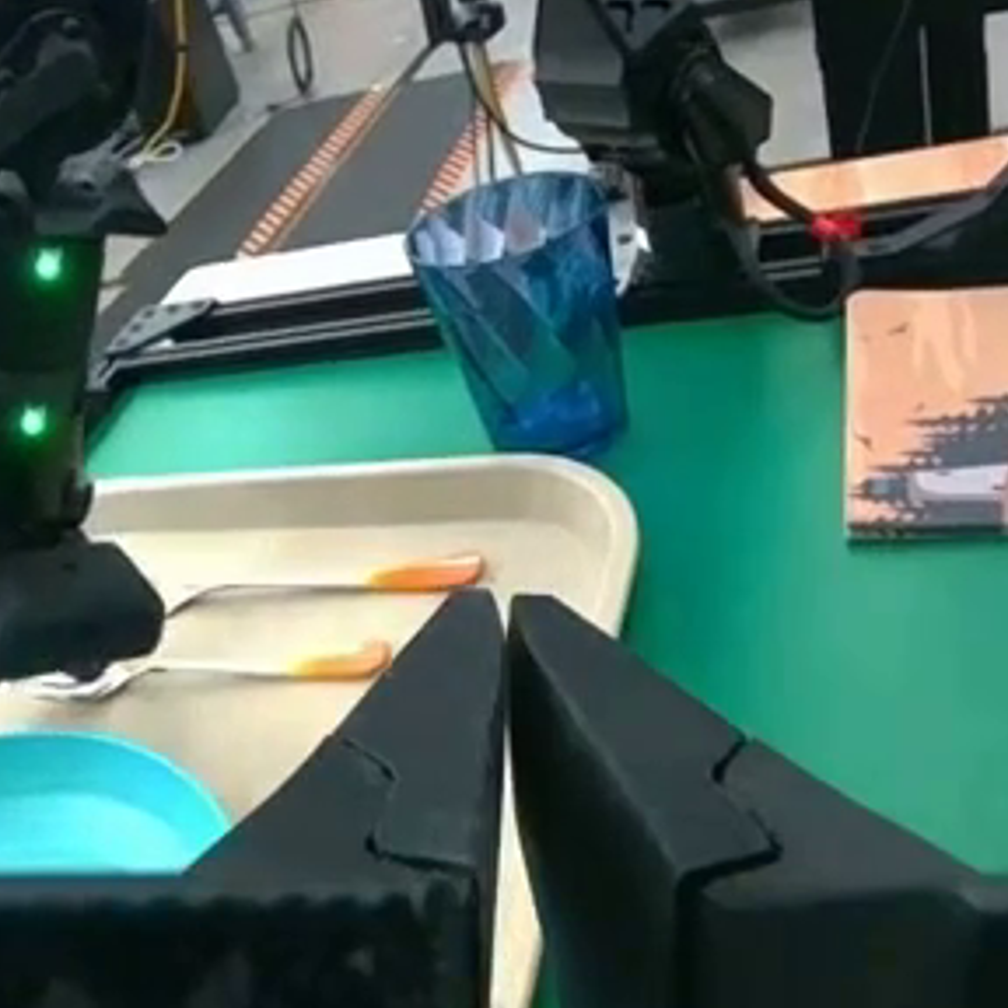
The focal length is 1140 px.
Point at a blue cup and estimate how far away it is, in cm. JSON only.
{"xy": [512, 243], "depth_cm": 51.3}
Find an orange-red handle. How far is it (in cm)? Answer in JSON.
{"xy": [397, 582], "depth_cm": 47.8}
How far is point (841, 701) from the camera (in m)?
0.37
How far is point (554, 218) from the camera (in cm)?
51.2
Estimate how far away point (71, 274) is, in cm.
38.9
